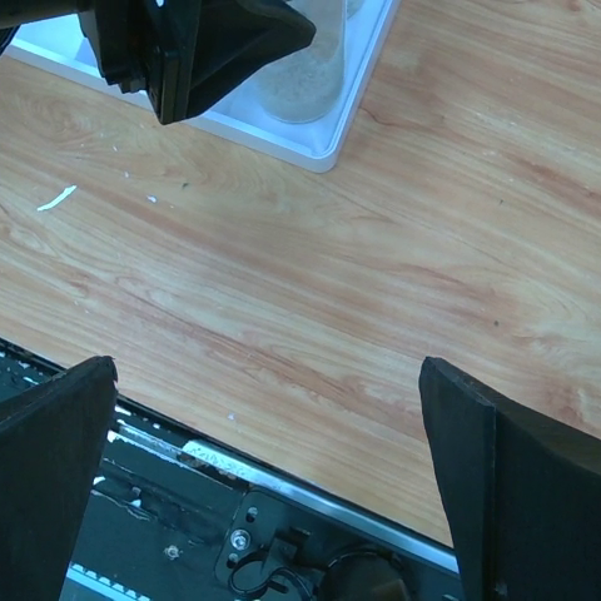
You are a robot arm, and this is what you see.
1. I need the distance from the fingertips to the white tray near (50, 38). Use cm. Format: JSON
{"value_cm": 35.6}
